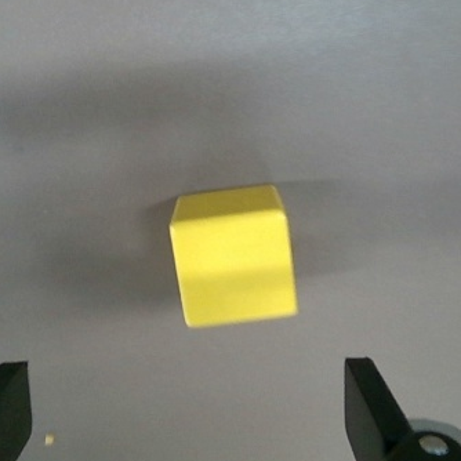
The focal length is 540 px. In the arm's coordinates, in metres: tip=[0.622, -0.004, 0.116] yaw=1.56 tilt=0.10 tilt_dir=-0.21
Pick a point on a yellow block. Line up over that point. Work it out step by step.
Yellow block: at (229, 235)
Where the gripper would land: (199, 278)
Error right in the picture ≈ 0.013 m
Error up in the picture ≈ 0.020 m
Picture right, in the arm's axes = (cos(yaw), sin(yaw)) = (cos(1.56), sin(1.56)) = (0.011, 1.000)
Picture up, in the arm's axes = (-sin(yaw), cos(yaw)) = (-1.000, 0.011)
Move = error right × picture right + error up × picture up = 0.013 × (0.011, 1.000) + 0.020 × (-1.000, 0.011) = (-0.020, 0.013) m
Goal = tip + move = (0.622, -0.004) + (-0.020, 0.013) = (0.602, 0.009) m
Distance to move = √((-0.020)² + 0.013²) = 0.024 m
Lined up already (within 0.02 m)? 0.024 ≥ 0.02, so no
